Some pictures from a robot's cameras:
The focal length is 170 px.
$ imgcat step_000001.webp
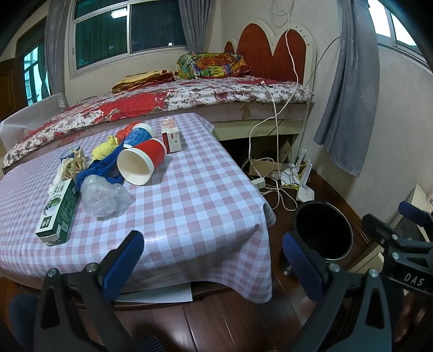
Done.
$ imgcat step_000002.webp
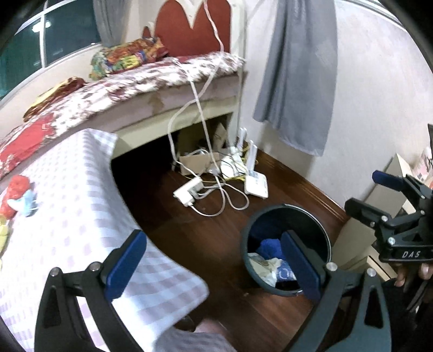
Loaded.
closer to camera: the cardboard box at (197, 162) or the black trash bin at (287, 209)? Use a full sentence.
Of the cardboard box at (197, 162) and the black trash bin at (287, 209), the shallower in depth is the black trash bin.

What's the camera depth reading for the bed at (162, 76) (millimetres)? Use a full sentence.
By my estimate, the bed at (162, 76) is 460 mm from the camera.

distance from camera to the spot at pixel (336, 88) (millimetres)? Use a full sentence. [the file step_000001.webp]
Seen from the camera, the spot at pixel (336, 88) lies at a depth of 467 mm.

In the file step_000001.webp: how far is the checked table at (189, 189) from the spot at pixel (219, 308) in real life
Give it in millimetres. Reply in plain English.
Straight-line distance, the spot at pixel (219, 308) to the checked table at (189, 189): 456 mm.

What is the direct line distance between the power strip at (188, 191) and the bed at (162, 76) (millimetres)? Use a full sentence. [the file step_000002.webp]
A string stretched from the power strip at (188, 191) to the bed at (162, 76) would measure 472 mm.

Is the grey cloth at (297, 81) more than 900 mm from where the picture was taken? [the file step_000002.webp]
no

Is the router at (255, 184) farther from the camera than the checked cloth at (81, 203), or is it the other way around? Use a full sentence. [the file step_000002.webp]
Checking the router at (255, 184) against the checked cloth at (81, 203), the farther from the camera turns out to be the router.

